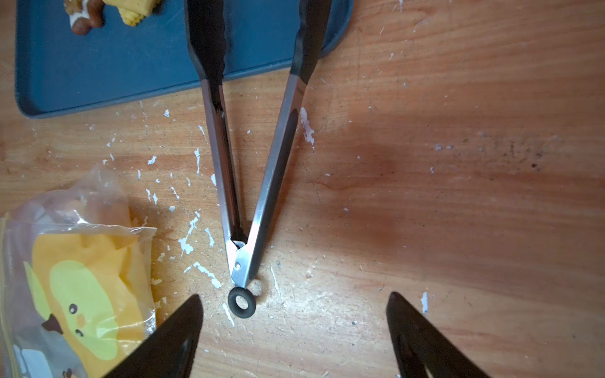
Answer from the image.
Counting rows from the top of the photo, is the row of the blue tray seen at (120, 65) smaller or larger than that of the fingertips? smaller
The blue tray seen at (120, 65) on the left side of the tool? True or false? true
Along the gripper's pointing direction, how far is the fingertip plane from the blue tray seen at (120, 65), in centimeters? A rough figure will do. 18
